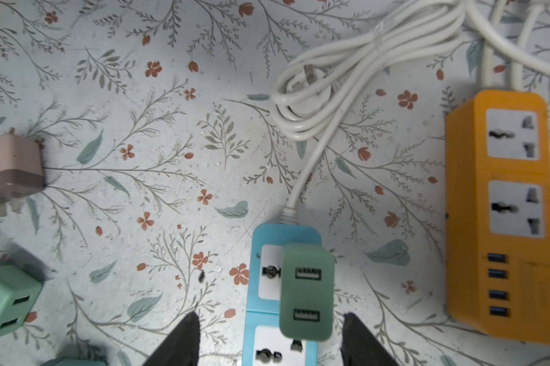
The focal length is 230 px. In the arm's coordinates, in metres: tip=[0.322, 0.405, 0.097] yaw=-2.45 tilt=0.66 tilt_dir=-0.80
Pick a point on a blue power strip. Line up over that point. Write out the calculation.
Blue power strip: at (275, 363)
Where the gripper would land: (275, 293)
Error right in the image: about 0.000 m
Error up in the image: about -0.041 m
Image right, in the arm's axes = (cos(yaw), sin(yaw)) = (cos(-2.45), sin(-2.45)) = (-0.770, -0.638)
Image up, in the arm's axes = (-sin(yaw), cos(yaw)) = (0.638, -0.770)
Move = error right * image right + error up * image up = 0.000 * (-0.770, -0.638) + (-0.041) * (0.638, -0.770) = (-0.026, 0.032) m
Target = tip + move = (0.322, 0.405) + (-0.026, 0.032) = (0.296, 0.437) m
Length of the move = sqrt((-0.026)^2 + 0.032^2) = 0.041 m
Already lined up (within 0.02 m)? 0.041 >= 0.02, so no
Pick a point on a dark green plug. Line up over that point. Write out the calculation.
Dark green plug: at (306, 291)
Where the gripper would land: (275, 293)
Error right in the image: about 0.017 m
Error up in the image: about 0.009 m
Image right, in the arm's axes = (cos(yaw), sin(yaw)) = (cos(-2.45), sin(-2.45)) = (-0.770, -0.638)
Image up, in the arm's axes = (-sin(yaw), cos(yaw)) = (0.638, -0.770)
Move = error right * image right + error up * image up = 0.017 * (-0.770, -0.638) + 0.009 * (0.638, -0.770) = (-0.007, -0.018) m
Target = tip + move = (0.322, 0.405) + (-0.007, -0.018) = (0.315, 0.387) m
Length of the move = sqrt((-0.007)^2 + (-0.018)^2) = 0.019 m
Already lined up (within 0.02 m)? 0.019 < 0.02, so yes
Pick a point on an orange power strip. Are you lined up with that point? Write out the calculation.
Orange power strip: at (502, 215)
Where the gripper would land: (275, 293)
Error right in the image: about 0.153 m
Error up in the image: about 0.047 m
Image right, in the arm's axes = (cos(yaw), sin(yaw)) = (cos(-2.45), sin(-2.45)) = (-0.770, -0.638)
Image up, in the arm's axes = (-sin(yaw), cos(yaw)) = (0.638, -0.770)
Move = error right * image right + error up * image up = 0.153 * (-0.770, -0.638) + 0.047 * (0.638, -0.770) = (-0.088, -0.134) m
Target = tip + move = (0.322, 0.405) + (-0.088, -0.134) = (0.234, 0.271) m
Length of the move = sqrt((-0.088)^2 + (-0.134)^2) = 0.160 m
Lined up (within 0.02 m)? 0.160 >= 0.02, so no
